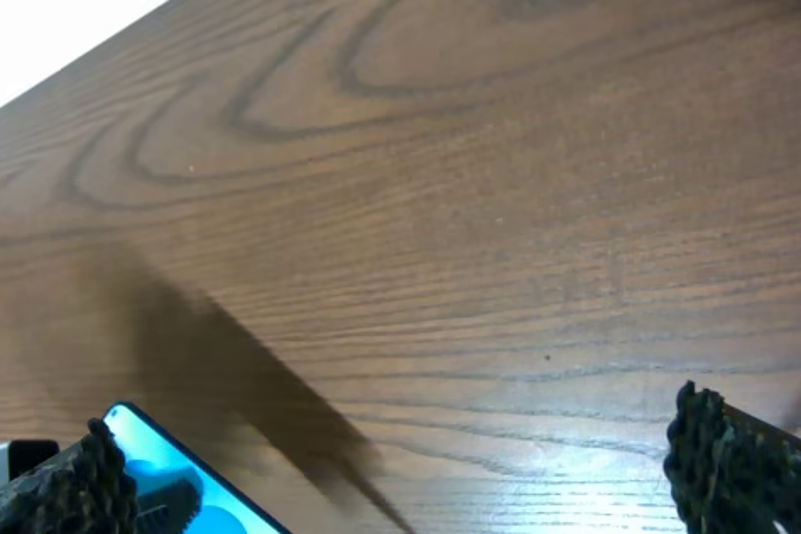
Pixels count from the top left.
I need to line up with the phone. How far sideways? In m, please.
Left: 0.095 m
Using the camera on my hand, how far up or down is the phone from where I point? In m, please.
Down: 0.185 m
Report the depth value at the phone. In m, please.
0.298 m
